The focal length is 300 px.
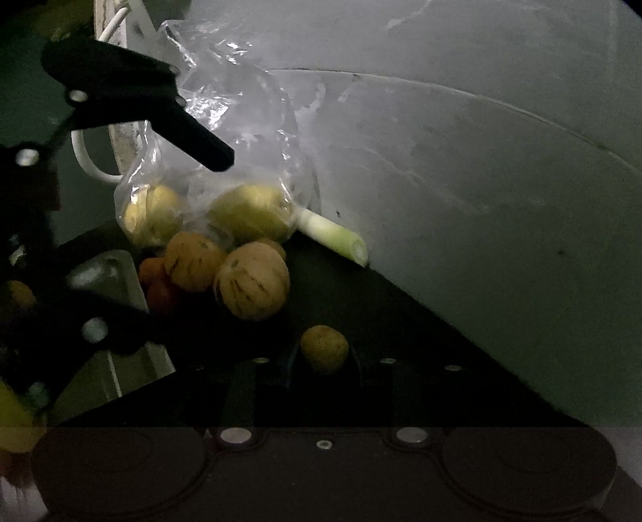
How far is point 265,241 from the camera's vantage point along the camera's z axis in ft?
0.680

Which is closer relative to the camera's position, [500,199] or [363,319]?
[500,199]

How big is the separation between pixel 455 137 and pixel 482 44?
58 mm

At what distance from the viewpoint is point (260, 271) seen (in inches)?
6.40

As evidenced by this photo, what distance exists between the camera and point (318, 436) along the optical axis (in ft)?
0.180

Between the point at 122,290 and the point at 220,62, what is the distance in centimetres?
21.6

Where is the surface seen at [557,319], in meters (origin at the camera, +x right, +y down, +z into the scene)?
(0.137, 0.025, 0.133)

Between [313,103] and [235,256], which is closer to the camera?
[235,256]

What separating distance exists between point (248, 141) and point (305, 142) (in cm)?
4.9

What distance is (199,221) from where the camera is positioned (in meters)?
0.210

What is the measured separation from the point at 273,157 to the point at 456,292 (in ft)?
0.551

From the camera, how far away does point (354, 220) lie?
0.234 metres

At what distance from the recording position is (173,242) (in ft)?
0.610

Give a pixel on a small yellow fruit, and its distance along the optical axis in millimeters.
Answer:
[324,348], 122 millimeters

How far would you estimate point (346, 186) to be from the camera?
8.87 inches

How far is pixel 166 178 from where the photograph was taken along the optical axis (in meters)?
0.217

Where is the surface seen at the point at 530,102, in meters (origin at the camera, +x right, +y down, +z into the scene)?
(0.099, -0.083, 0.097)

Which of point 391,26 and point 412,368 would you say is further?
point 391,26
